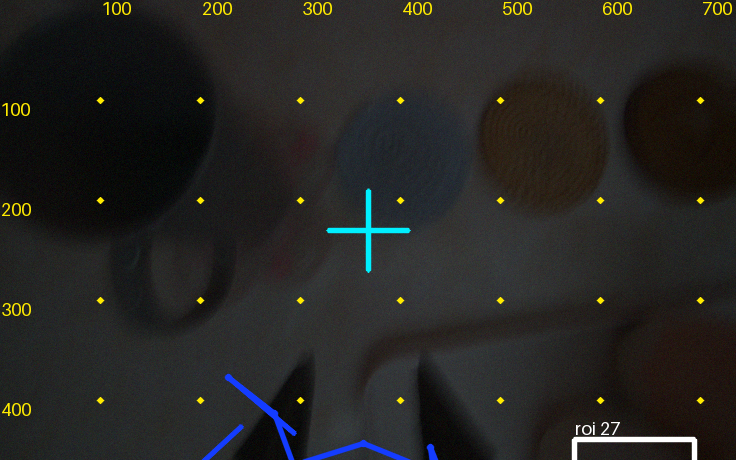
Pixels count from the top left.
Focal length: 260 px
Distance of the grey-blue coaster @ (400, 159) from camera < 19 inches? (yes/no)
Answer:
Yes
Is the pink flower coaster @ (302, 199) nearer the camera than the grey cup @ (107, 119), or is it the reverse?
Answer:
The grey cup
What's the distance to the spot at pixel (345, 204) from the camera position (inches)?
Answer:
8.1 inches
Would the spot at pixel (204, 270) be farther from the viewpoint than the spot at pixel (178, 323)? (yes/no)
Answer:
Yes
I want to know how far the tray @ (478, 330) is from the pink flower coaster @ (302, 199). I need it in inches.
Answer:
6.7 inches
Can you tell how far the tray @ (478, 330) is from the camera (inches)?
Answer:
8.0 inches
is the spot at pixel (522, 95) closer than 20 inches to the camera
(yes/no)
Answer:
Yes
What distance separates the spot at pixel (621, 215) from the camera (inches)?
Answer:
8.5 inches
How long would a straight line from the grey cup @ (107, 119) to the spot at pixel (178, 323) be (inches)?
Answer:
3.8 inches
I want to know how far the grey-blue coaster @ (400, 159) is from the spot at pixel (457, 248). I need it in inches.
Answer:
3.2 inches
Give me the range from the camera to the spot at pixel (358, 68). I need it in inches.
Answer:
8.5 inches
